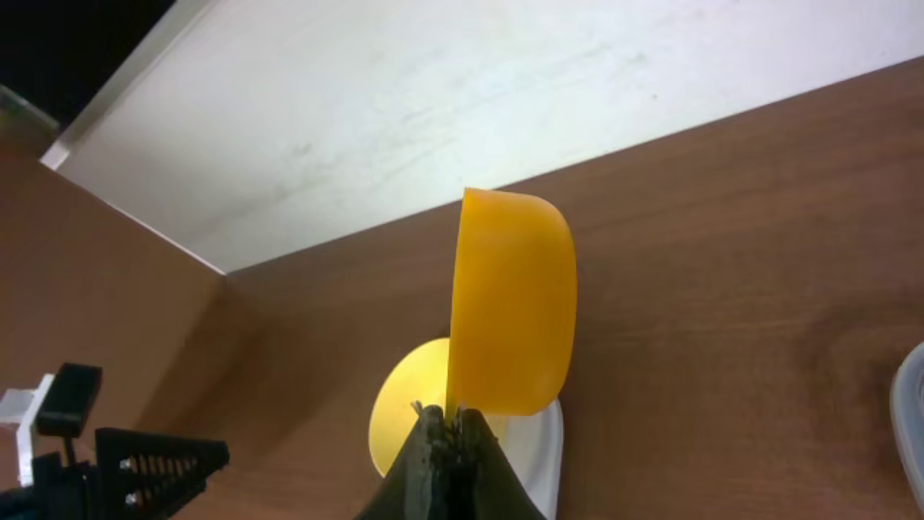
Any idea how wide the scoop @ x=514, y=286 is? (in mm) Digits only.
32

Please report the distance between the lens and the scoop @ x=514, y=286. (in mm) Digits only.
117

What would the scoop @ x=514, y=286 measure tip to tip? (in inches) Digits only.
2.3

